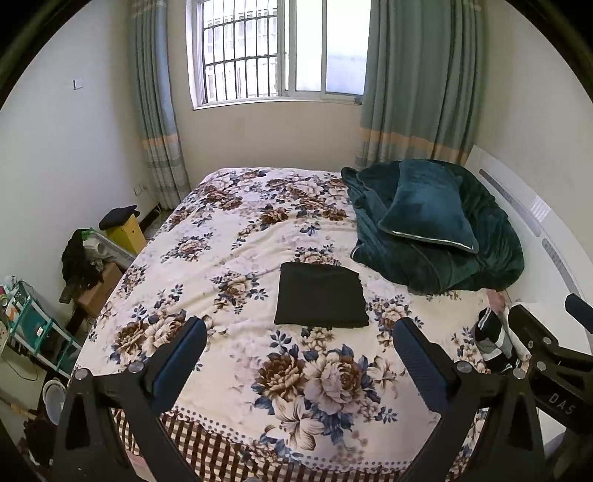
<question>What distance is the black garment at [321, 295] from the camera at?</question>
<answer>75.6 centimeters</answer>
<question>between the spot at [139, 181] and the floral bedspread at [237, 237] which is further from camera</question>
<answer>the spot at [139, 181]</answer>
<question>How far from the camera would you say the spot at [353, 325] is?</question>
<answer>68.9 centimeters</answer>
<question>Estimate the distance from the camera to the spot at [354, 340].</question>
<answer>65.5 centimeters</answer>
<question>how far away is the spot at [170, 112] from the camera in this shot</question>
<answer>135.3 centimeters</answer>
